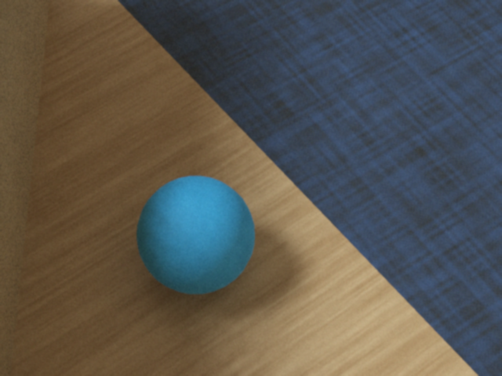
What depth would a depth sensor at the camera report for the spot at (419, 2), in m?
The depth is 0.714 m.
Hey, which is nearer the camera, the spot at (228, 18) or the spot at (210, 226)?
The spot at (210, 226) is closer to the camera.
how far away is the ball at (195, 235) from the camera in this shot
(in m)
0.558 m, roughly.
